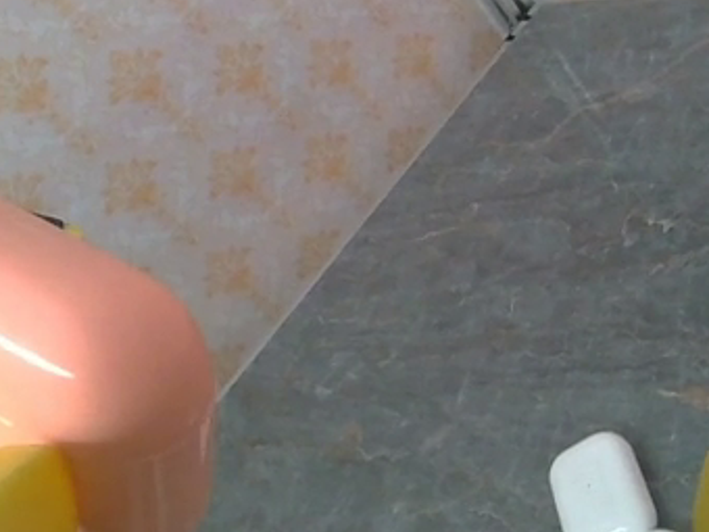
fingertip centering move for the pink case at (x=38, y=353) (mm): 38 to the left / 15 up
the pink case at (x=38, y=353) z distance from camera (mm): 91
